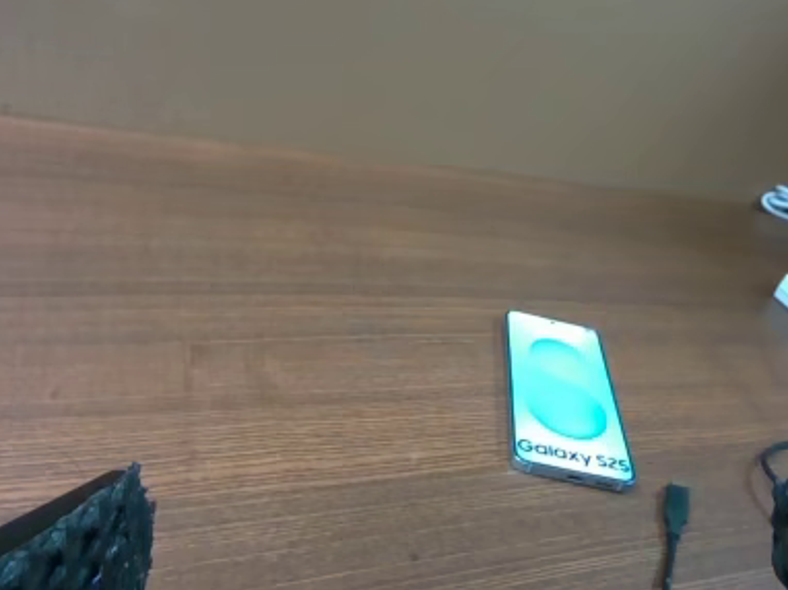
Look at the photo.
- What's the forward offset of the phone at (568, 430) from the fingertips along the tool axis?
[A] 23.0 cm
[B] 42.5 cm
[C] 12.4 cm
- A
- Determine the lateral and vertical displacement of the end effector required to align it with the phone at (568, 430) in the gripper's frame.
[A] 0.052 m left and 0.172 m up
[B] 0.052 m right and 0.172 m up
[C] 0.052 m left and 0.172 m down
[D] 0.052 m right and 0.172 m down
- D
